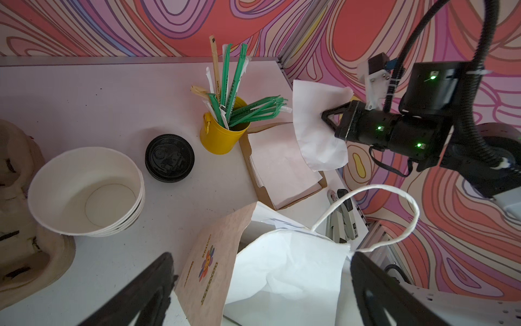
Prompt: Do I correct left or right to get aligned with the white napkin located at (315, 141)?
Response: right

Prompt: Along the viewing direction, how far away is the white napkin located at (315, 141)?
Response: about 14.6 inches

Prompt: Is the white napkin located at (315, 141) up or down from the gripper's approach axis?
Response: down

